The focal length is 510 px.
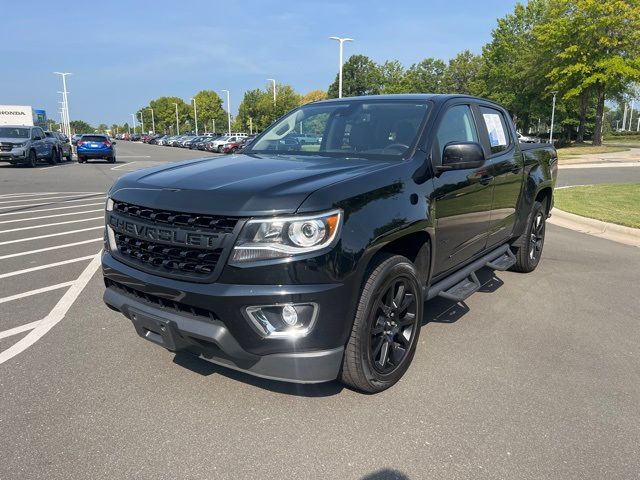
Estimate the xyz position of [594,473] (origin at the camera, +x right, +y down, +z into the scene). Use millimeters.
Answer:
(1360, 1157, 2525)

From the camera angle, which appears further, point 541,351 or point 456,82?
point 456,82

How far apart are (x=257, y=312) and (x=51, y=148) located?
2675cm

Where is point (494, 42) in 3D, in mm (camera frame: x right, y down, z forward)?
(20494, -23195, 59844)

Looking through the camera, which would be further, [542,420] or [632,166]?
[632,166]

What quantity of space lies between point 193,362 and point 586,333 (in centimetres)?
323

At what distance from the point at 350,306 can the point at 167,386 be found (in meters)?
1.39

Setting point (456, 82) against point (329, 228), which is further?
point (456, 82)

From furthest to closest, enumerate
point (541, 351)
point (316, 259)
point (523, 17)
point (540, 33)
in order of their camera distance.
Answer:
point (523, 17), point (540, 33), point (541, 351), point (316, 259)

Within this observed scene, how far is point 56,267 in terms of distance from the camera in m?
6.18

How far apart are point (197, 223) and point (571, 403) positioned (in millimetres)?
2524

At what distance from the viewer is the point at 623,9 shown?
3644 centimetres

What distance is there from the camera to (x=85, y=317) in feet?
14.8

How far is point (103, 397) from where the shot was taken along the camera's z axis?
125 inches

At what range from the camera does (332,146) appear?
4.07m

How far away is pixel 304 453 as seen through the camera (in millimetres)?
2646

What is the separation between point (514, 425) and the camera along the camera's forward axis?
293 cm

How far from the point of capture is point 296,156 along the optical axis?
3.93 meters

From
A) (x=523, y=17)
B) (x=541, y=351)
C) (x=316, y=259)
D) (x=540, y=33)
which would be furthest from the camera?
(x=523, y=17)

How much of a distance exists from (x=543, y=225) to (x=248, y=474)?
526 cm

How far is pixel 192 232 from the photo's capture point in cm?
274

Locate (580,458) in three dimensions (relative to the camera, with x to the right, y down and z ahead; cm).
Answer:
(135, 113, 264)

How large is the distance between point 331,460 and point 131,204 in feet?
6.16
